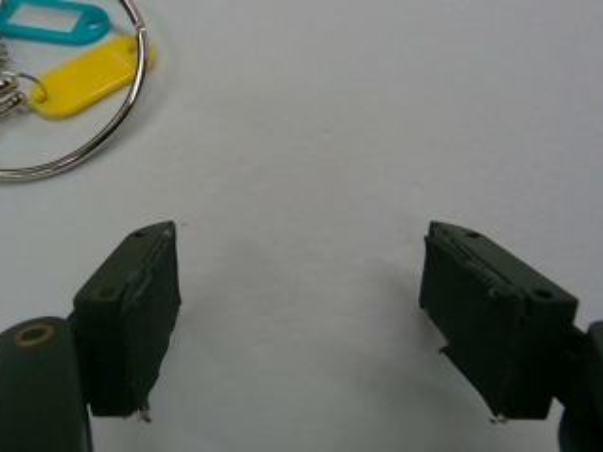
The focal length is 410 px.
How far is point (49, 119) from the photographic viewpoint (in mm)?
134

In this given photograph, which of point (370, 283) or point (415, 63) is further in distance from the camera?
point (415, 63)

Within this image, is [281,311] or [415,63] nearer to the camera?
[281,311]

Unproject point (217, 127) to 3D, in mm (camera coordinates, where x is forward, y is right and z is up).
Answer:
(138, -29, 34)

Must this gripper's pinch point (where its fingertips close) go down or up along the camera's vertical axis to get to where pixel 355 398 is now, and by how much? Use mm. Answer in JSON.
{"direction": "down", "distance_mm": 36}

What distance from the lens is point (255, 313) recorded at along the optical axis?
0.110 meters

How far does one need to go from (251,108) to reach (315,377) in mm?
91

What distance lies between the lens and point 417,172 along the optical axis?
13.5 cm

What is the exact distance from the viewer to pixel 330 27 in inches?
6.42

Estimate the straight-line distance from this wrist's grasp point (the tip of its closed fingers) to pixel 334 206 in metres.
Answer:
0.022

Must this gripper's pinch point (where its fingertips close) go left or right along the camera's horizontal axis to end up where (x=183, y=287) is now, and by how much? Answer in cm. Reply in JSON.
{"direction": "left", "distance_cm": 3.2}

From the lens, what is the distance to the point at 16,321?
104mm

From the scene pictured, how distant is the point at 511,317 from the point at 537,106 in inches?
4.38

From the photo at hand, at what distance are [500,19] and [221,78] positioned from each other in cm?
11.4

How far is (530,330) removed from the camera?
0.217ft

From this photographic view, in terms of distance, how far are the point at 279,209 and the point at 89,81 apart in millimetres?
84

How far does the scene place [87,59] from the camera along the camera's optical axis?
0.144 m

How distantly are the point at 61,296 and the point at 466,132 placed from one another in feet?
0.449

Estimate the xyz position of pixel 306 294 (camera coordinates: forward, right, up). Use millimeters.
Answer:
(114, 1, -19)

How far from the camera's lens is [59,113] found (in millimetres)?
133

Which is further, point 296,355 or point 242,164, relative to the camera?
point 242,164

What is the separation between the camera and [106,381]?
62mm

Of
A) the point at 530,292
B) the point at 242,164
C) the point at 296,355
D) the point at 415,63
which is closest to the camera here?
the point at 530,292

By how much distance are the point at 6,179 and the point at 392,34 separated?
0.148 m

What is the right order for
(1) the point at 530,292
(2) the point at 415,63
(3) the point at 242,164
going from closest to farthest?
(1) the point at 530,292 < (3) the point at 242,164 < (2) the point at 415,63

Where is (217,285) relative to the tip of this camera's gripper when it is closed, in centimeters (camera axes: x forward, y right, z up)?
(0.0, -2.2, -1.0)

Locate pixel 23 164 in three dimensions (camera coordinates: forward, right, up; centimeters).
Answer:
(12.6, -9.1, 2.0)
